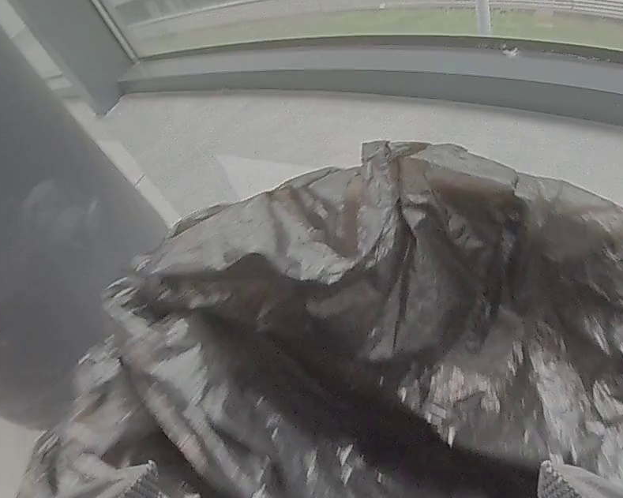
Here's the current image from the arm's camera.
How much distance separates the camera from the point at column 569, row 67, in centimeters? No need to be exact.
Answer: Roughly 43 cm
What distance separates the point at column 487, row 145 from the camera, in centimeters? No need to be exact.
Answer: Roughly 46 cm
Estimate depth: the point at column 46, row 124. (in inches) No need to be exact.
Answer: Roughly 12 in
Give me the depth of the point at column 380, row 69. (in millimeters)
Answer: Roughly 557 mm
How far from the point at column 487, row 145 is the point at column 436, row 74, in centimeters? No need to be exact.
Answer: Roughly 13 cm
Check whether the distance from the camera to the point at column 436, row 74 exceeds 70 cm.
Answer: Nope
